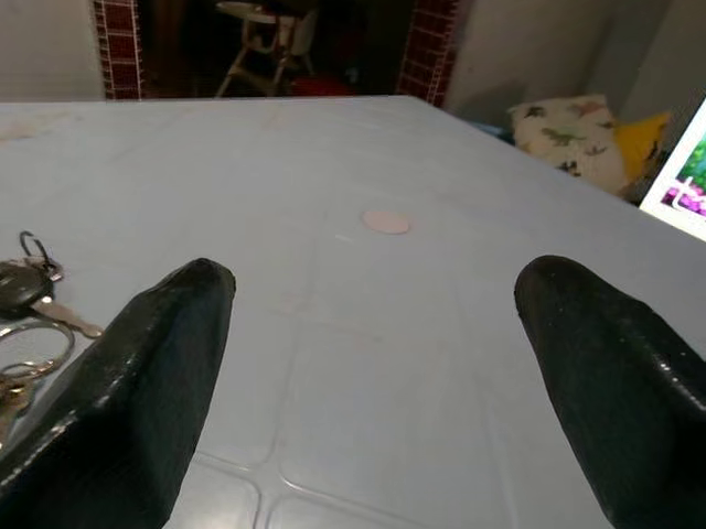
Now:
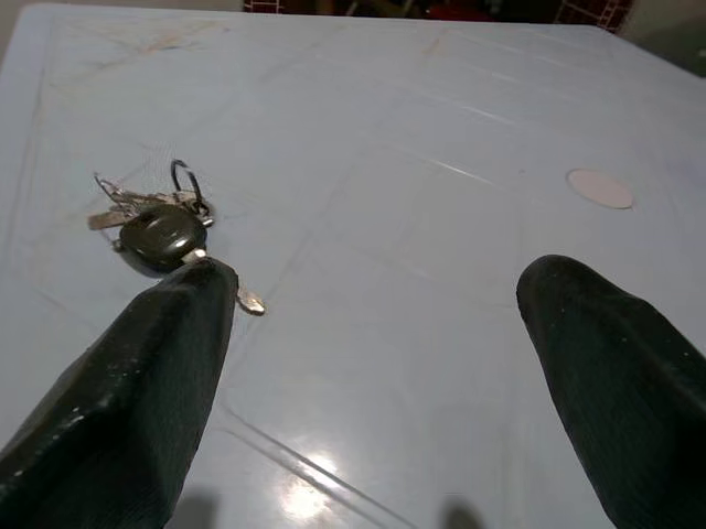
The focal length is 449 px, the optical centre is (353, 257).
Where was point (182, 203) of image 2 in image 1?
[32, 265]
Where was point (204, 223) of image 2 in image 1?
[53, 278]
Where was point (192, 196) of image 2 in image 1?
[41, 259]
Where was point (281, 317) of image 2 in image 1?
hidden
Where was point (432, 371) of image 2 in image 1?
[233, 359]
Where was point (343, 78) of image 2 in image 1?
[185, 154]
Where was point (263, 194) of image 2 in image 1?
[106, 252]
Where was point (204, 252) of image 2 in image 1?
[51, 300]
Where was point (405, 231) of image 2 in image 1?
hidden
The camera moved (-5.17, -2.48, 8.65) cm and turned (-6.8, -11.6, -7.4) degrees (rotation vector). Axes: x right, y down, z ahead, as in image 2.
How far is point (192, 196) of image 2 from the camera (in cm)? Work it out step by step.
In image 1: (41, 259)
Lens distortion: small
Corrected for the turn = (41, 259) rotated by (6.8, 11.6, 7.4) degrees = (163, 177)
Shift in x = 163 - 192 = -29 px
Pixels from centre = 163 - 353 = -190 px
Depth = (focal length * move right - pixels from centre * move ahead) / shift = (449 * (-5.17) - (-190) * 8.65) / (-29) = (-2321.33 - (-1643.5)) / (-29) = -677.83 / (-29) = 23.4 cm
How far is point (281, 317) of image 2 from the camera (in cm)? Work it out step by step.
In image 1: hidden, so can't triangulate
Estimated depth ≈ 18.5 cm
